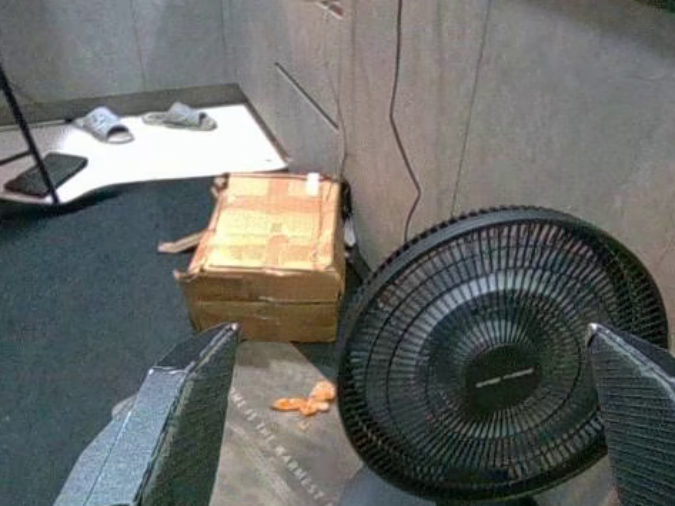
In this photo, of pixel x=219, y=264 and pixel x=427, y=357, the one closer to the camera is pixel x=427, y=357.
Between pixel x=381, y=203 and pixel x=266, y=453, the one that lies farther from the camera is pixel x=381, y=203.
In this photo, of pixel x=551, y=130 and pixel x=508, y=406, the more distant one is pixel x=551, y=130.
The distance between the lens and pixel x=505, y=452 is 598 millimeters.
